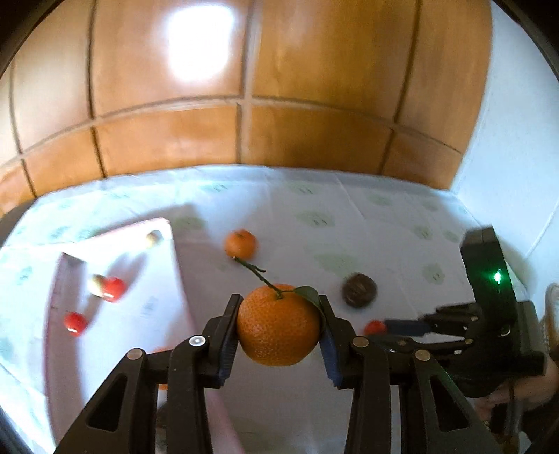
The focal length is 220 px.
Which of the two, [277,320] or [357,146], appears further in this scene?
[357,146]

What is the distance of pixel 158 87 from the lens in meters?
0.308

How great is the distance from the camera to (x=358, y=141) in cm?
47.3

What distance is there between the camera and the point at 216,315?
8.14 inches

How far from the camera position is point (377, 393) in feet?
0.159

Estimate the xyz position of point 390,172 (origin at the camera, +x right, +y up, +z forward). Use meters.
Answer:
(0.332, 0.209, 0.549)

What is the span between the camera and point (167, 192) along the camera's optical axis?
0.358 meters

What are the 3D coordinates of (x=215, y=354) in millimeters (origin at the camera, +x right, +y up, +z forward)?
(-23, -41, 70)

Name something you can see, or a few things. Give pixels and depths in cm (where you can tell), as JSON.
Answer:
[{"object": "pale fruit", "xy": [153, 239], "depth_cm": 24.8}, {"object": "pink tray", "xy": [173, 265]}]

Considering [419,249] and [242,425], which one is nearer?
[242,425]

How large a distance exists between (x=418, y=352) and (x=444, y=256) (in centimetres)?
38.7

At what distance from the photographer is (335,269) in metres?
0.278

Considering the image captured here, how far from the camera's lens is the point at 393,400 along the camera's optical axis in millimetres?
149

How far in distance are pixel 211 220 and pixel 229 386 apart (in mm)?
234

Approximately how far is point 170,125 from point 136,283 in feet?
1.163

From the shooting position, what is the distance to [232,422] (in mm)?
130

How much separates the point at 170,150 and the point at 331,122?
1.249ft

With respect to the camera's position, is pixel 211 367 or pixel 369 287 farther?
pixel 369 287
